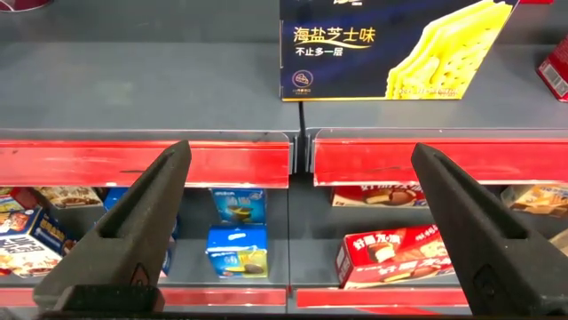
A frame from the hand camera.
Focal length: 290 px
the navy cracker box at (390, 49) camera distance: 21.6 cm
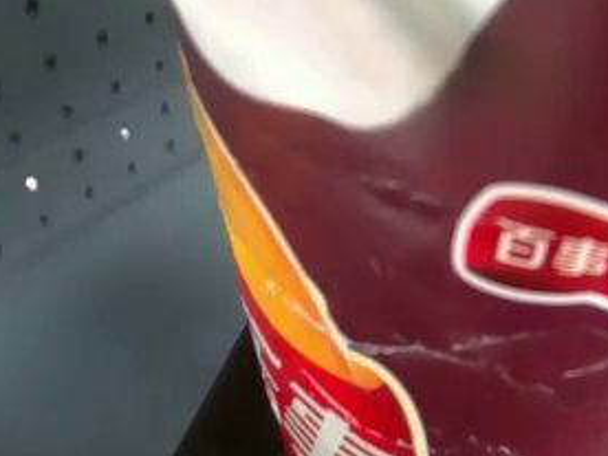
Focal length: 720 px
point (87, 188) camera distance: 36.2 cm
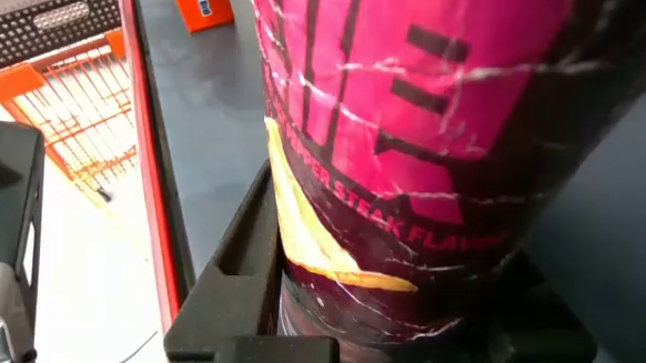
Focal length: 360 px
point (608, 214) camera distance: 18.6 cm
